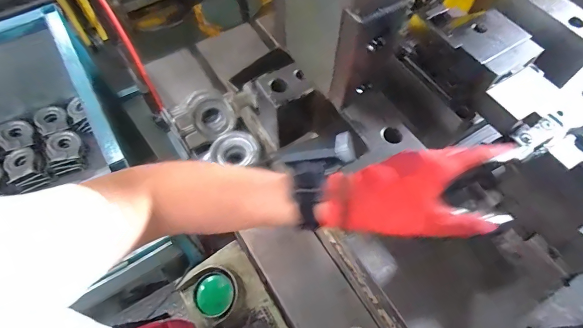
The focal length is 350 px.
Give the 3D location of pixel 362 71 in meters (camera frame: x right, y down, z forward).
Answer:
(0.059, -0.077, 0.288)

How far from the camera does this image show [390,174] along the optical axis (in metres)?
0.300

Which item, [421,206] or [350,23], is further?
[421,206]

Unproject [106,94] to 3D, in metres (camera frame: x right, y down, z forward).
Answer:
(-0.637, -0.240, 1.195)

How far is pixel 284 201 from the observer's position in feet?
1.009

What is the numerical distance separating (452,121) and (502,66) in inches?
3.64

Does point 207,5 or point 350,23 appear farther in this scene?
point 207,5

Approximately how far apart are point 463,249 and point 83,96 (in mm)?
1096

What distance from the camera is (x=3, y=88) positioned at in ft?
3.158

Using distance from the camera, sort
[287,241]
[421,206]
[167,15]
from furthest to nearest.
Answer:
[167,15] → [287,241] → [421,206]

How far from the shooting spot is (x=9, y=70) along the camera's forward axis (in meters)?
0.921

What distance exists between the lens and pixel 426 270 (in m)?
0.467

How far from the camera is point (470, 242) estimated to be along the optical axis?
468mm

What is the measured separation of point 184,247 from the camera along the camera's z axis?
3.448 ft

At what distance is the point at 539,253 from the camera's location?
18.74 inches

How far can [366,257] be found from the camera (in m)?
0.493

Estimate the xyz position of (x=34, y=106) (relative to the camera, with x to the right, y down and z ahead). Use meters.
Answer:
(-0.794, -0.178, 1.069)

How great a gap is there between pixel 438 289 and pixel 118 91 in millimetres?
1173

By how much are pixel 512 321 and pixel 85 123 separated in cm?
120.8

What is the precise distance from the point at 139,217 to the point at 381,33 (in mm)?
249

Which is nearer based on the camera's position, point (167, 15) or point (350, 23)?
point (350, 23)

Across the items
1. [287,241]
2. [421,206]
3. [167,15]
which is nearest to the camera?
[421,206]

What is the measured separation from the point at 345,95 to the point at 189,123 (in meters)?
0.437
